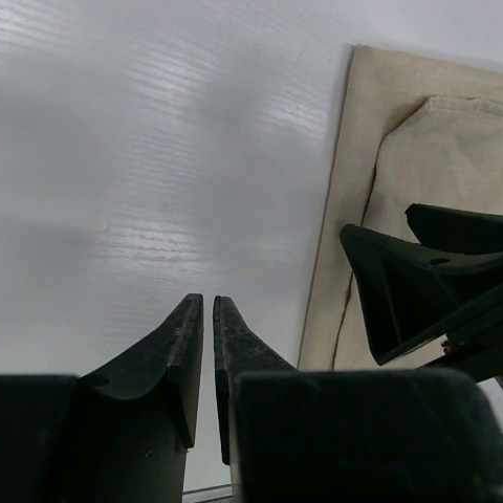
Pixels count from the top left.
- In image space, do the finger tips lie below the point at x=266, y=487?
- no
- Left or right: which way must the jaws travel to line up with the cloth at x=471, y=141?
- right
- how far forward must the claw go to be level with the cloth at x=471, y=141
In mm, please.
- approximately 161 mm
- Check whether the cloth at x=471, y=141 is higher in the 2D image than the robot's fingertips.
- yes
